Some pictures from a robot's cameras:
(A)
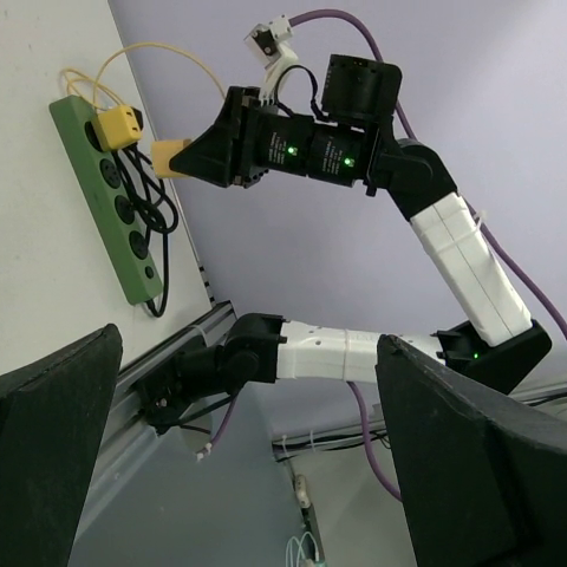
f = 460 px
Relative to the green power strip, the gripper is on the right.
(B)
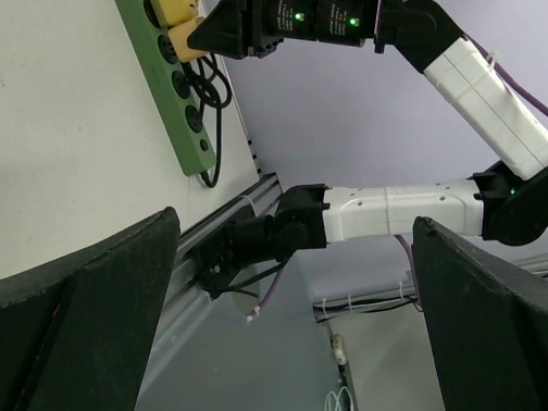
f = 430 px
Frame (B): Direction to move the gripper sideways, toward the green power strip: left.
